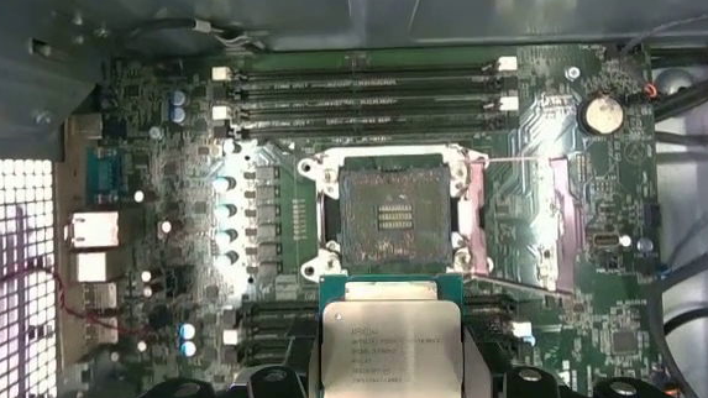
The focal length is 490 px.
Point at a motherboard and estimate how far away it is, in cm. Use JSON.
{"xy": [263, 174], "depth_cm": 26.4}
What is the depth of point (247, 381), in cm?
10.6
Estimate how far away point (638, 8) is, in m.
0.216
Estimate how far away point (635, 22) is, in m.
0.239
